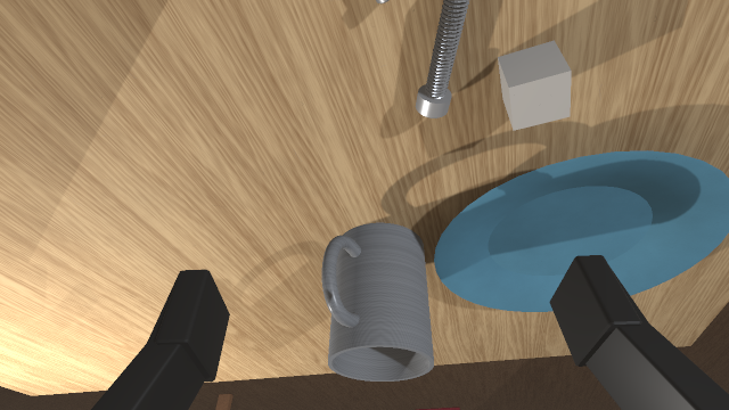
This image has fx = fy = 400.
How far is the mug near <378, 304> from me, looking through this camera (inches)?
I'd estimate 11.1 inches.
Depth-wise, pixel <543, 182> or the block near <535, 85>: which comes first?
The block near <535, 85> is in front.
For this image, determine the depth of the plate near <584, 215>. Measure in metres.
0.309 metres from the camera.
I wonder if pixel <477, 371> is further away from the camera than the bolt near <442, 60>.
Yep
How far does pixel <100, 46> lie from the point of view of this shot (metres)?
I'd estimate 0.214 metres.
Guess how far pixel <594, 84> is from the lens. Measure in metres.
Depth: 0.226 metres.
